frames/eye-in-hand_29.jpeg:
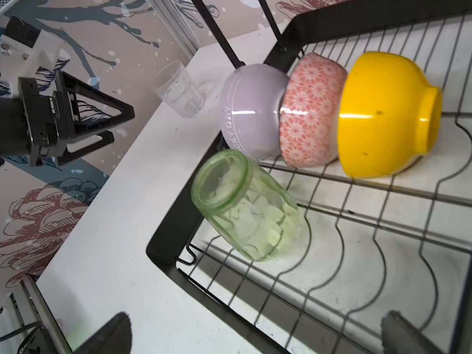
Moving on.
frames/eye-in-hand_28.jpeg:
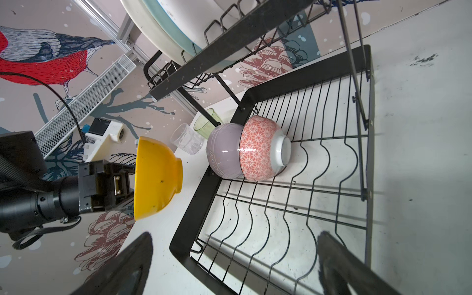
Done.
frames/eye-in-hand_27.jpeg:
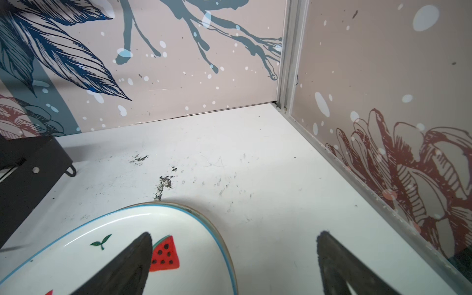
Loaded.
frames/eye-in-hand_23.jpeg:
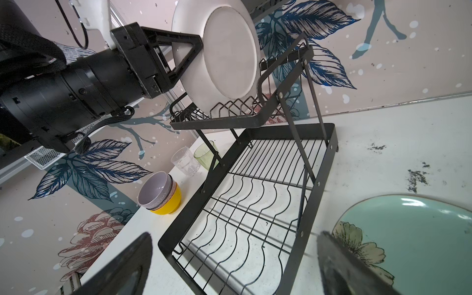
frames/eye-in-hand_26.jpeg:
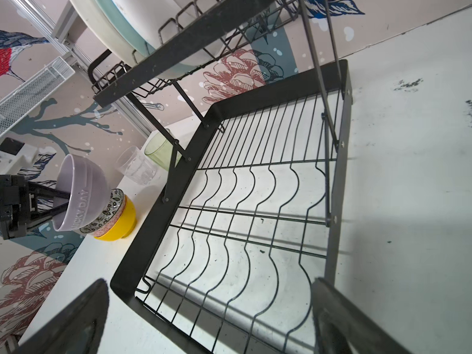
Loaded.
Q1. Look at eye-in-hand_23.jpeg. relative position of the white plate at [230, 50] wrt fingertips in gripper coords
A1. 0.4 cm left / 9.5 cm up / 25.8 cm forward

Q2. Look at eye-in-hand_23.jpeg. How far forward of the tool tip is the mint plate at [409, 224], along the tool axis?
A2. 10.3 cm

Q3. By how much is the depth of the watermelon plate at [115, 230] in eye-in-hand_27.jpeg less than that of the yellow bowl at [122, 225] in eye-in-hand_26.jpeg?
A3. 27.2 cm

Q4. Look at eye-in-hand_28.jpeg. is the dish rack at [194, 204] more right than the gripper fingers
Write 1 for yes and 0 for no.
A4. 0

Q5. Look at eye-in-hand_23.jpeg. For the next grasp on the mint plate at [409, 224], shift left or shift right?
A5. Right

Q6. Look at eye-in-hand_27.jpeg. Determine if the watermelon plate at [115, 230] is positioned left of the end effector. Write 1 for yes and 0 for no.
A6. 1

